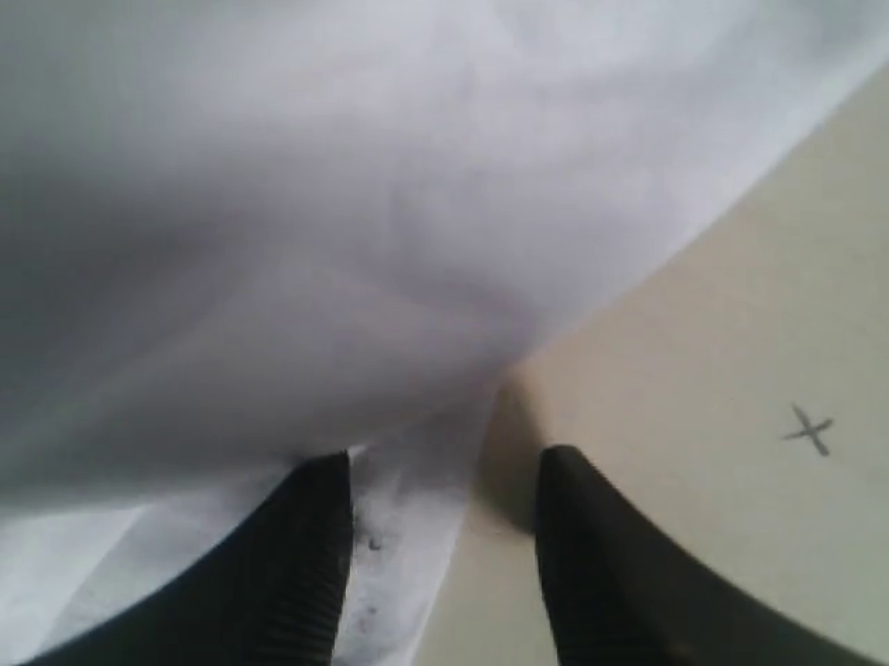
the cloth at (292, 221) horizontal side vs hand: Left
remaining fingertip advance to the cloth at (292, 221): 1.7 centimetres
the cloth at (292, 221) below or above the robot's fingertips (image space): Above
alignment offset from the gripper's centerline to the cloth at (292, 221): 2.8 centimetres left and 4.6 centimetres up
